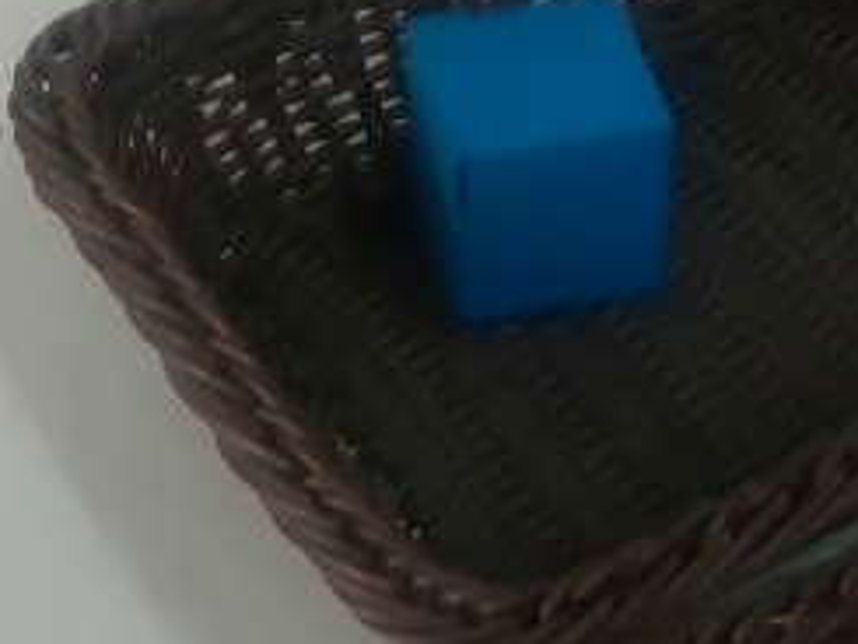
- Could you tell me the width of the blue cube?
- ~2.2 inches
- What's the range from the camera to the blue cube?
- ~18.4 inches
